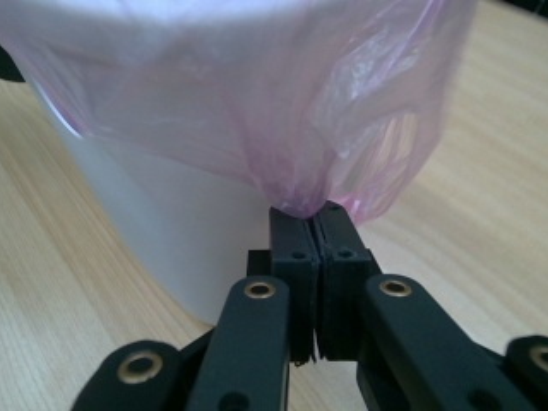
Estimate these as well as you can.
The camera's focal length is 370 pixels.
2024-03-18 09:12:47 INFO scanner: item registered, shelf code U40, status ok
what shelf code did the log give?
the log gave shelf code U40.
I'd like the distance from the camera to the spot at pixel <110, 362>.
5.7 cm
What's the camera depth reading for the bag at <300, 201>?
11.2 cm
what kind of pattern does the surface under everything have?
light wood grain
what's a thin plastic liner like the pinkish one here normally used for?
holding trash
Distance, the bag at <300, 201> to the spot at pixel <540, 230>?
19.9 cm
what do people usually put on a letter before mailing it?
a postage stamp
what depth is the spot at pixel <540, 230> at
23.1 cm
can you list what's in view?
there's a white bin with a pinkish plastic bag over it, a black gripper, and a wood-look surface.
